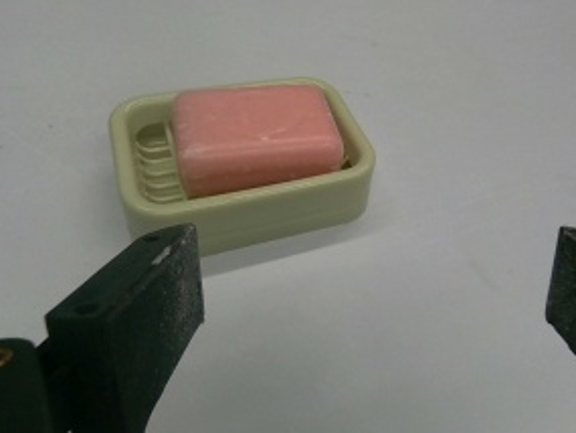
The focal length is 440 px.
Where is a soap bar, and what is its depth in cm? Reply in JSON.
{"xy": [255, 136], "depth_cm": 20.0}
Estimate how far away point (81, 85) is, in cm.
27.2
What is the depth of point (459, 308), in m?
0.21
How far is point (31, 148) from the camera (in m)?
0.24
